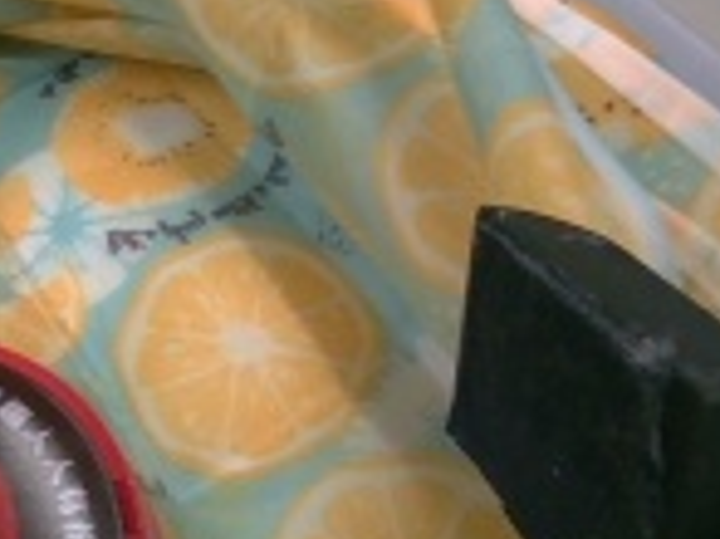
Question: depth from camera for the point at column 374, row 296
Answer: Approx. 0.219m

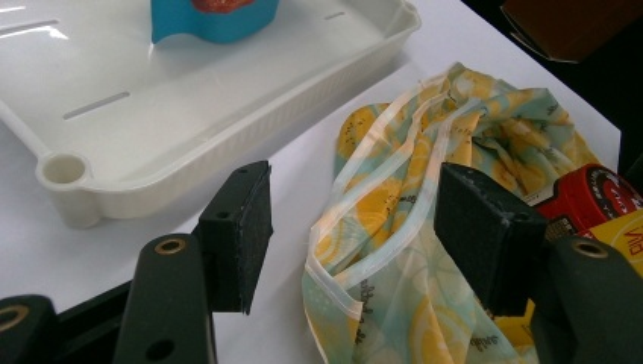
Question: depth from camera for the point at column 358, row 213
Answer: Approx. 0.156m

